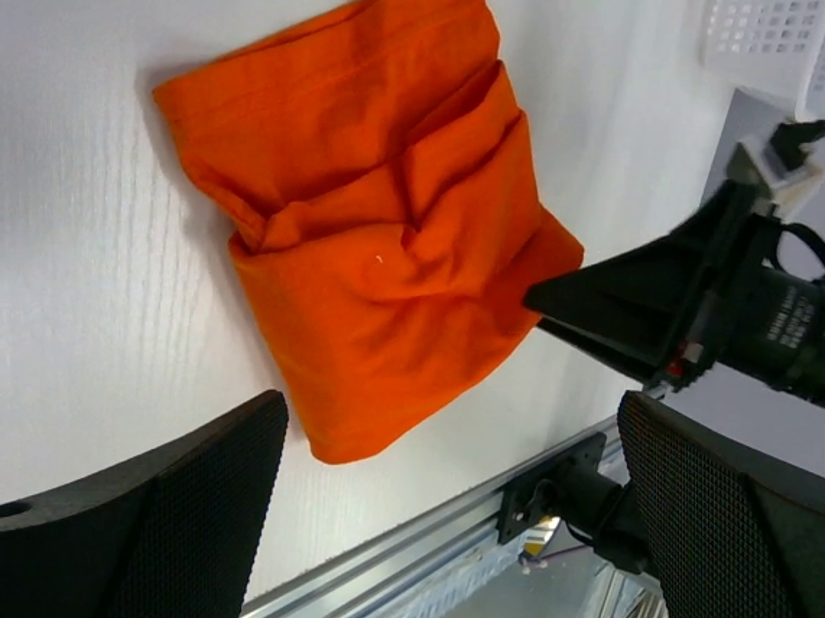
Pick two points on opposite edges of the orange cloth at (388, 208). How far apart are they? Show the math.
Physical size ≈ 19.1 cm
Edges: (306, 22), (468, 388)
Size in pixels = √((468 − 306)² + (388 − 22)²) = 400 px
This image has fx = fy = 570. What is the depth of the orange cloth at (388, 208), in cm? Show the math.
Depth = focal length × physical size / size in pixels = 570 × 19.1 / 400 = 27.2 cm
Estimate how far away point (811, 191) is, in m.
0.31
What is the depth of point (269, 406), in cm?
13.8
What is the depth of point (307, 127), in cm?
23.7
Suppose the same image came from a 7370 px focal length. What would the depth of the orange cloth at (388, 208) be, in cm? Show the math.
Depth = focal length × physical size / size in pixels = 7370 × 19.1 / 400 = 351.9 cm
